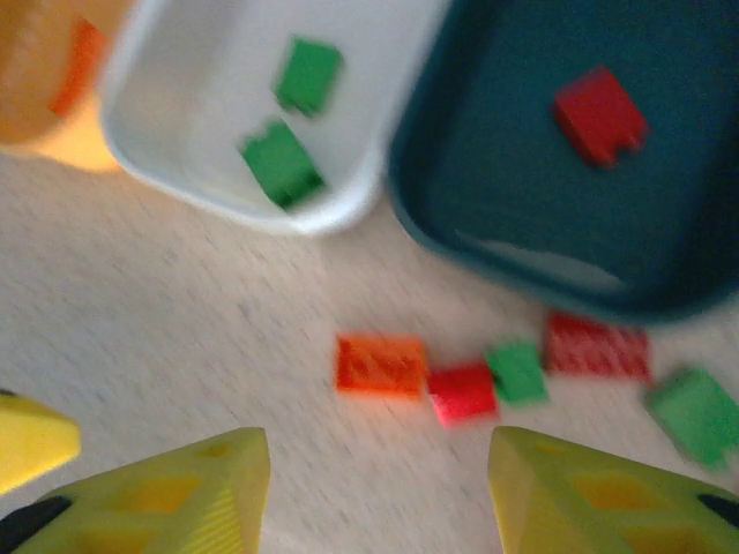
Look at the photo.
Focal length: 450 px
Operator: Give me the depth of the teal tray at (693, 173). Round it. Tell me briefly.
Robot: Along the camera's viewing axis, the teal tray at (693, 173) is 9 in out.
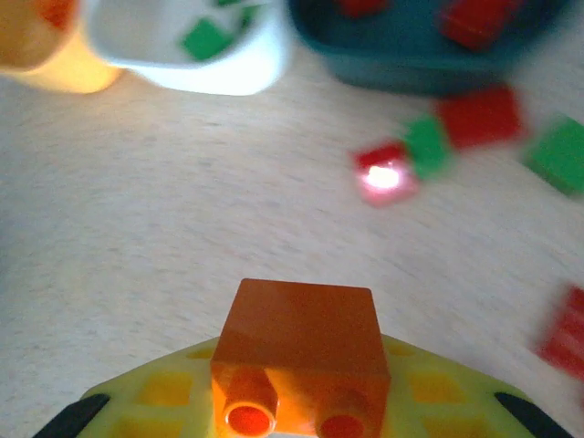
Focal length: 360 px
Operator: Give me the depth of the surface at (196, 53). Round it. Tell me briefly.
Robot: Along the camera's viewing axis, the surface at (196, 53) is 11 in out.
